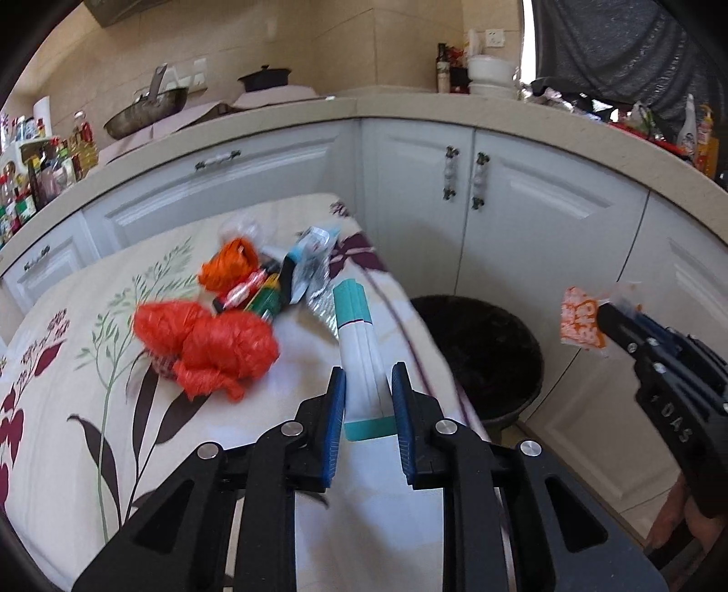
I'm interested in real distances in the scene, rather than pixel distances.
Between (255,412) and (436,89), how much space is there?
113.0cm

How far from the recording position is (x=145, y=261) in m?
0.316

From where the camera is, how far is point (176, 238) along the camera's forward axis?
361mm

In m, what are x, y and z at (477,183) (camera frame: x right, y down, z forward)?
(0.206, -0.229, 0.461)

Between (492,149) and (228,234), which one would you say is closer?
(228,234)

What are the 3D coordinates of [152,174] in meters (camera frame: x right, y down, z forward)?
(-0.505, -0.309, 0.454)

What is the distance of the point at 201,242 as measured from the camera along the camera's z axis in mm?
337

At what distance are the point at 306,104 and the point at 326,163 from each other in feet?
0.616

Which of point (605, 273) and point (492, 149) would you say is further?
point (492, 149)

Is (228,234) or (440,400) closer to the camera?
(440,400)

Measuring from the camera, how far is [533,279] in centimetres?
46.6

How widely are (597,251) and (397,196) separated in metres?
0.525

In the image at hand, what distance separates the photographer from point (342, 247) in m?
0.288

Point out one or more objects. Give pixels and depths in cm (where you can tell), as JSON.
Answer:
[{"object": "bin", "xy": [482, 346], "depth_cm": 49.5}, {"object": "tube", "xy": [360, 351], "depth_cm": 13.1}, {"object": "table", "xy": [59, 410]}]

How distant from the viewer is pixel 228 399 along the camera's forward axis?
6.09 inches

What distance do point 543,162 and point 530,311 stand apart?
293 mm

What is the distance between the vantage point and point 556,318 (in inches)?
17.65

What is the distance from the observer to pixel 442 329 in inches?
20.04
